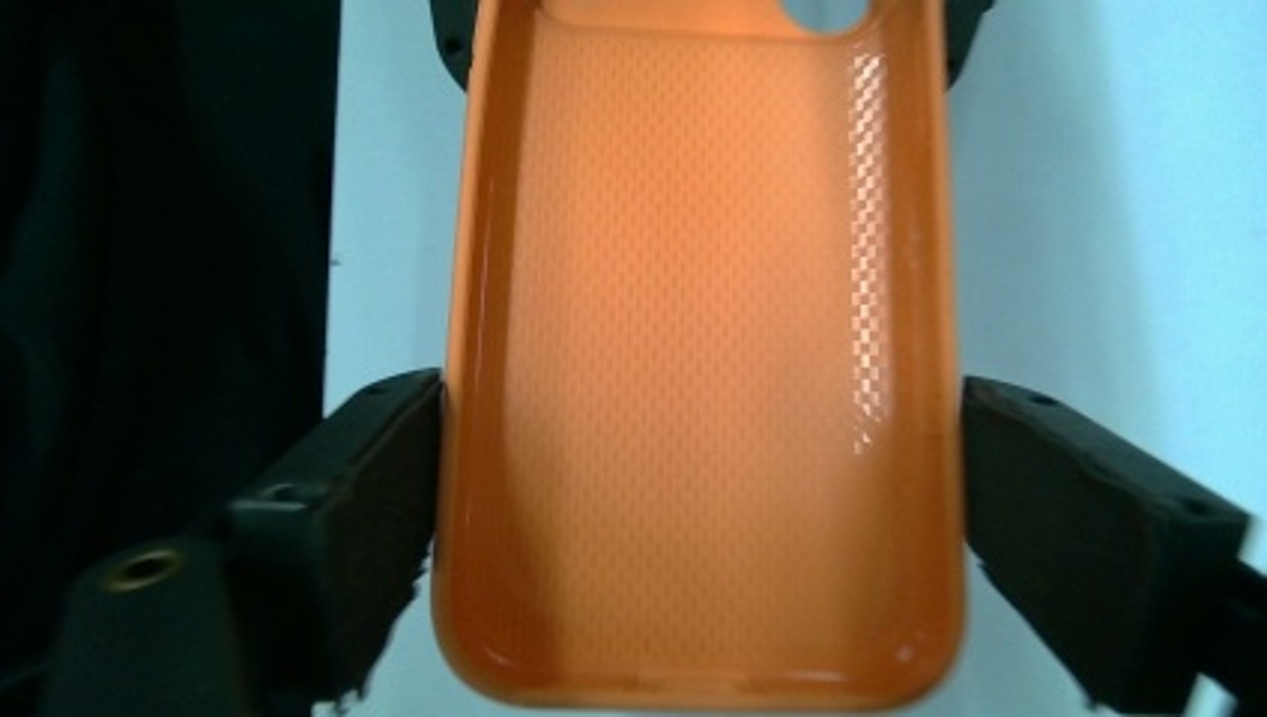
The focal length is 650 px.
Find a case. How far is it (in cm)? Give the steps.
Pixel: (694, 345)
Edges: (449, 355), (954, 355)
Span in pixels = 954 − 449 = 505 px
Physical span ≈ 7.0 cm
Distance = focal length × physical span ÷ span in pixels = 650 × 7.0 ÷ 505 = 9.0 cm
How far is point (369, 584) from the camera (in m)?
0.068
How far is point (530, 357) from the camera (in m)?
0.098
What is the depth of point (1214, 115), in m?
0.188
